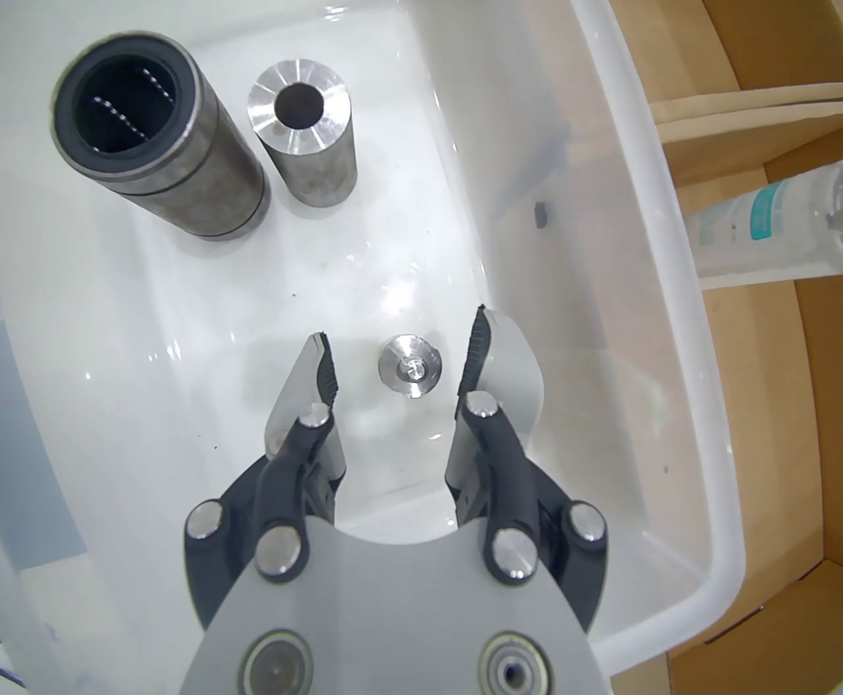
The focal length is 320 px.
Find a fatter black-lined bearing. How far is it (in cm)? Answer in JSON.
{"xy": [159, 137], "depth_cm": 9.1}
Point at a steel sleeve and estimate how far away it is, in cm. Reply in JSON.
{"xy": [305, 135], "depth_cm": 11.3}
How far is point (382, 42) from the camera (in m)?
0.165
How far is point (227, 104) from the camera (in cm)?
15.7
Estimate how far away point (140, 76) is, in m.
0.098
